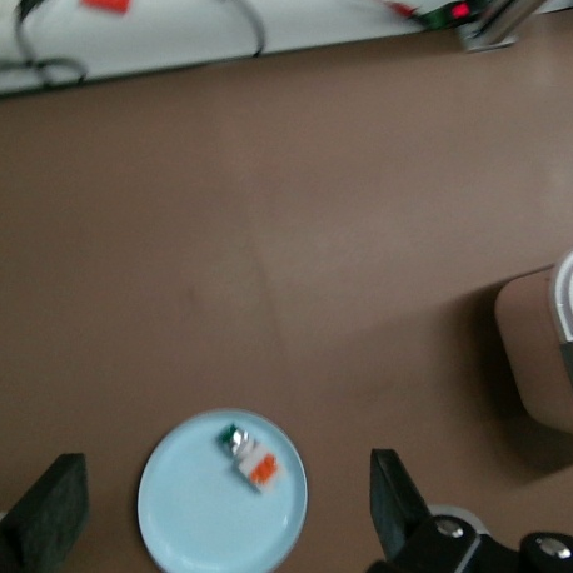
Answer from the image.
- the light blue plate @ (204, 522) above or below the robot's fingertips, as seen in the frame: below
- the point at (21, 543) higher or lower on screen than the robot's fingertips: lower
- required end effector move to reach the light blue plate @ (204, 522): 55 millimetres left / 235 millimetres down / 342 millimetres forward
